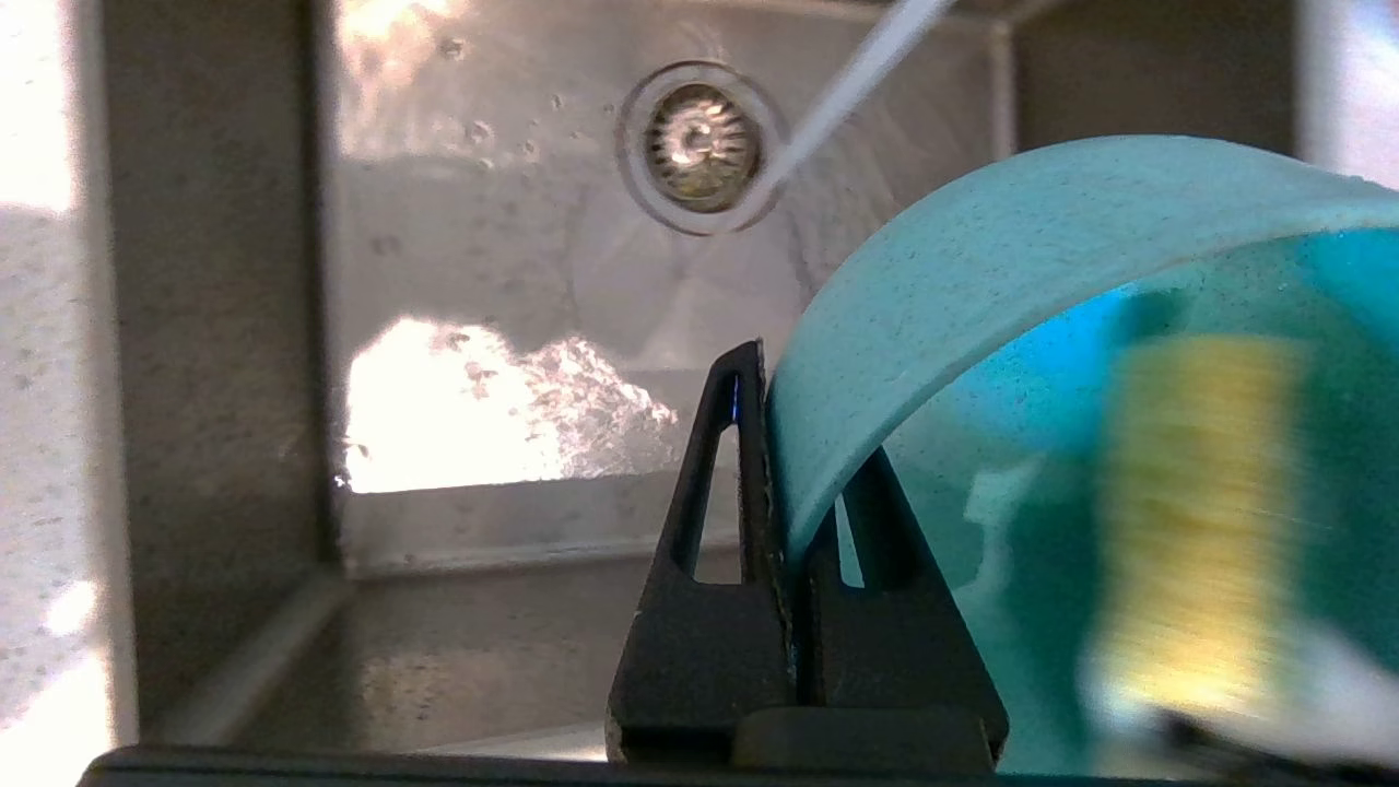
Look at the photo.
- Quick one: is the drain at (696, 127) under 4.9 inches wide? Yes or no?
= yes
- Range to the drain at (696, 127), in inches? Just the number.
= 17.2
